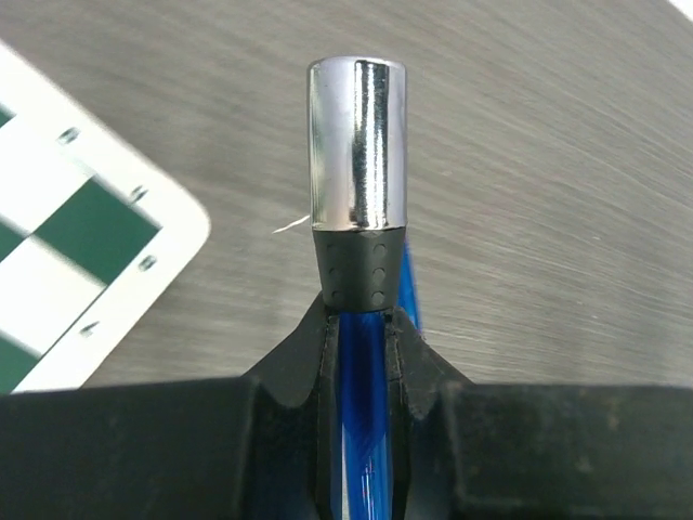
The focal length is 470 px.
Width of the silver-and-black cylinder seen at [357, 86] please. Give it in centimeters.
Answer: 2.2 centimeters.
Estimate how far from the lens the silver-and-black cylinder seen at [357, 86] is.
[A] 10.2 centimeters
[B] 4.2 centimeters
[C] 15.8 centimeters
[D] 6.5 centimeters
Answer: A
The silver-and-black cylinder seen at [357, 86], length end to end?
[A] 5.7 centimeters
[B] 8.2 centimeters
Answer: A
